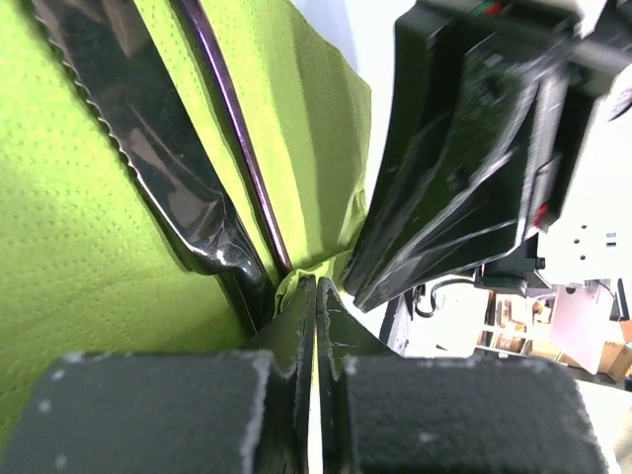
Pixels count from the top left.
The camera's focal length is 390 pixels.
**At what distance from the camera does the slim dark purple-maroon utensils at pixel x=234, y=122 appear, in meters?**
0.099 meters.

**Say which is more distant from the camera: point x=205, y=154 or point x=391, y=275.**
Point x=391, y=275.

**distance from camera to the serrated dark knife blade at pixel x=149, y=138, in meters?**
0.074 meters.

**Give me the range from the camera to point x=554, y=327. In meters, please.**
1.128 meters.

